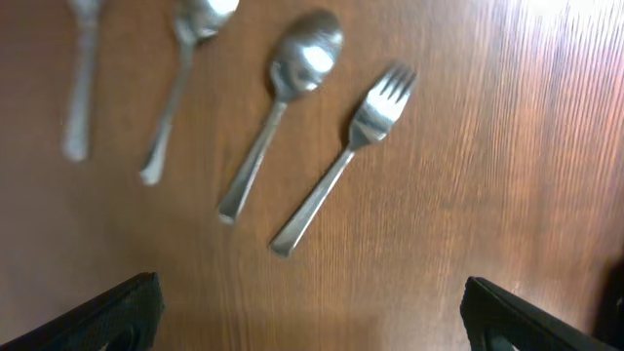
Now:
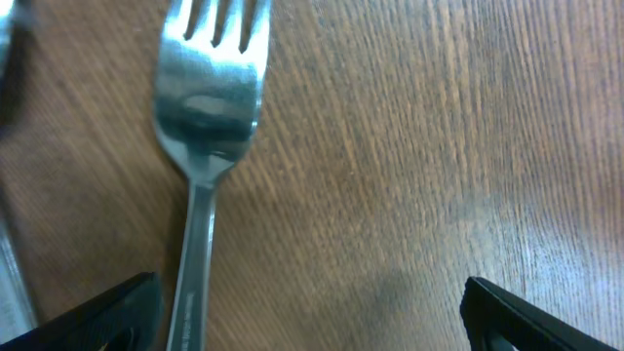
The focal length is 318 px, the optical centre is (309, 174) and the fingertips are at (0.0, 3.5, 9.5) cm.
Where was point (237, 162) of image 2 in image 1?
[369, 145]
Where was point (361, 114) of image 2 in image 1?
[421, 146]
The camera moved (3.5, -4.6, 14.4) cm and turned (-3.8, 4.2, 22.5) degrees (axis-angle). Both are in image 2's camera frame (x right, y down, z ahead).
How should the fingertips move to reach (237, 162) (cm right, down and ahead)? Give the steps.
In image 1: (369, 145)
Lens distortion: small
Corrected for the turn = (369, 145) rotated by (3.8, -4.2, -22.5) degrees = (327, 108)
Shift in x = 327 − 237 = 90 px
Pixels from centre = 327 − 309 = 18 px
Depth = (focal length × move right − pixels from centre × move ahead) / shift = (318 × 3.5 − 18 × 14.4) / 90 = (1113 − 259.2) / 90 = 853.8 / 90 = 9.5 cm
Right of the camera = (x − centre x) × depth / focal length = (237 − 309) × 9.5 / 318 = -2.2 cm
Down from the camera = (y − centre y) × depth / focal length = (162 − 174) × 9.5 / 318 = -0.4 cm
From the fingertips = (right, down, depth) − fingertips = (-2.2, -0.4, 9.5) − (0.0, 3.5, 9.5) = (-2.2, -3.9, 0.0) cm
Would closing now pinch that exact spot? no
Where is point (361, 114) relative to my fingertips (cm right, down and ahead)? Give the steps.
In image 1: (421, 146)
Lens distortion: small
Corrected for the turn = (421, 146) rotated by (3.8, -4.2, -22.5) degrees = (374, 90)
Shift in y = 90 − 114 = -24 px
Pixels from centre = 90 − 174 = -84 px
Depth = (focal length × move down − pixels from centre × move ahead) / shift = (318 × (-4.6) − (-84) × 14.4) / (-24) = (-1462.8 − (-1209.6)) / (-24) = -253.2 / (-24) = 10.5 cm
Right of the camera = (x − centre x) × depth / focal length = (361 − 309) × 10.5 / 318 = 1.7 cm
Down from the camera = (y − centre y) × depth / focal length = (114 − 174) × 10.5 / 318 = -2.0 cm
From the fingertips = (right, down, depth) − fingertips = (1.7, -2.0, 10.5) − (0.0, 3.5, 9.5) = (1.7, -5.5, 1.0) cm
Would closing now pinch that exact spot? no
